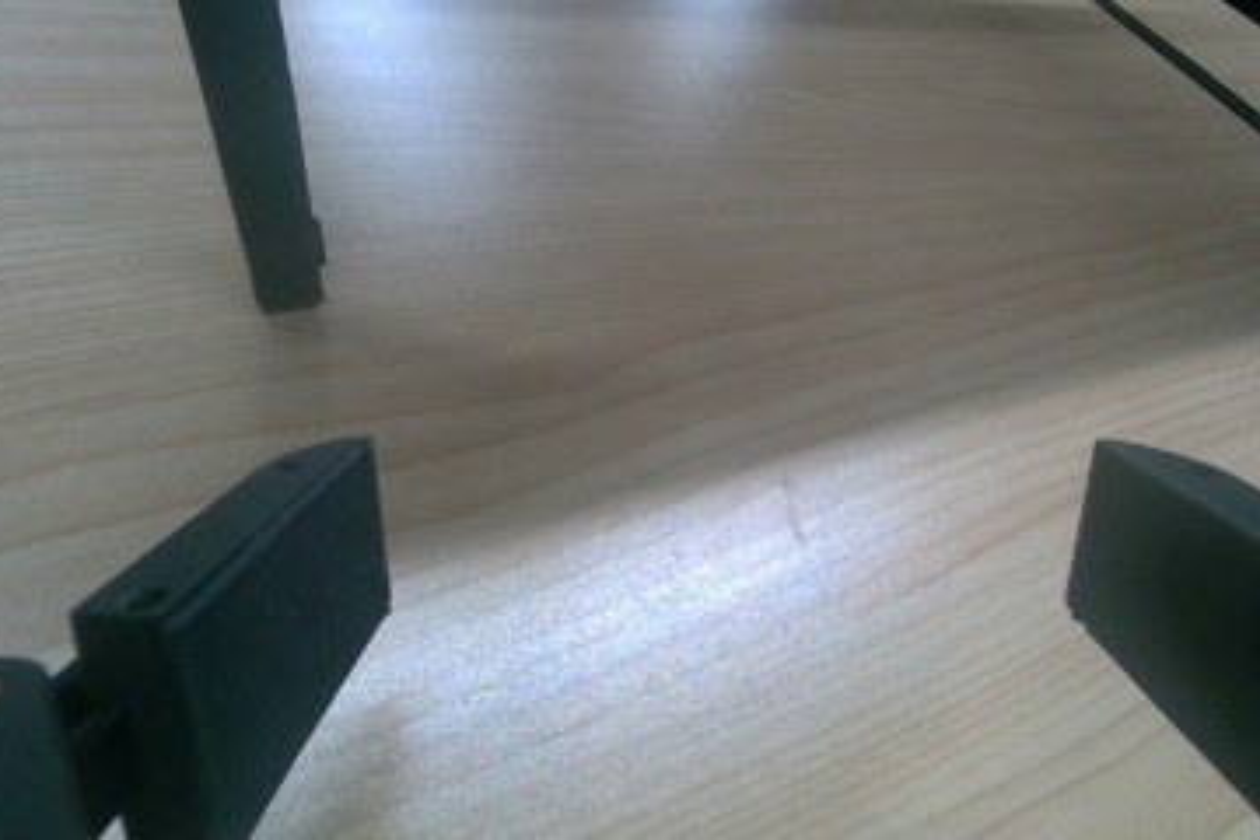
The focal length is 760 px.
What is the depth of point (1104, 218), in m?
0.26
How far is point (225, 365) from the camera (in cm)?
14.1
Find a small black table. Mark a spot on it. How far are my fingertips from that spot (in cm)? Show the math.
Where the fingertips would meet: pixel (726, 471), depth ~ 11.4 cm
Small black table: pixel (260, 159), depth ~ 11.9 cm
Forward = object depth - fingertip depth = 11.9 - 11.4 = 0.5 cm
Right of the fingertips ~ -7.3 cm
Down from the fingertips ~ -4.9 cm
Straight-line distance = sqrt(forward**2 + right**2 + down**2) = sqrt(0.5**2 + (-7.3)**2 + (-4.9)**2) = 8.8 cm
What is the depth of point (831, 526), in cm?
15.3
